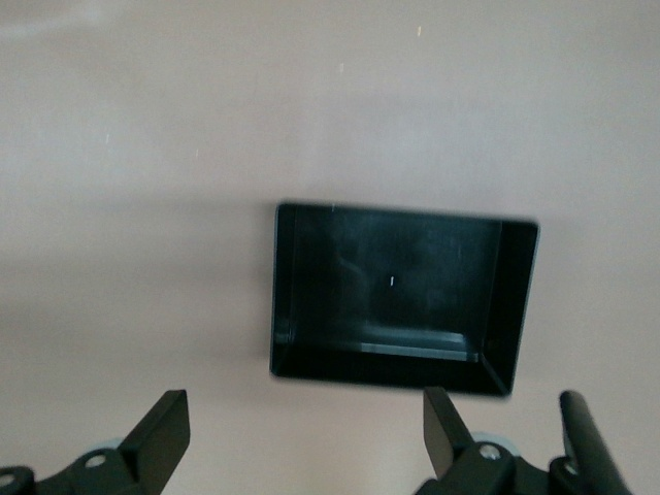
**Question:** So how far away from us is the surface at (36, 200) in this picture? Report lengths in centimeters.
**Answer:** 61.8 cm

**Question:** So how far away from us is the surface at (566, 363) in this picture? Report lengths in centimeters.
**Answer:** 61.1 cm

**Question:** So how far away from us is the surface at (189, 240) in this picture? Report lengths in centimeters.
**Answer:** 61.5 cm

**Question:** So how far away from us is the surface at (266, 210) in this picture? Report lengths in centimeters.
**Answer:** 59.9 cm

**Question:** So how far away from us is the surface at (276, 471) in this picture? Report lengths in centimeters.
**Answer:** 68.6 cm

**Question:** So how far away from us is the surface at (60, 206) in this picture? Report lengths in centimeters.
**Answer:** 61.8 cm

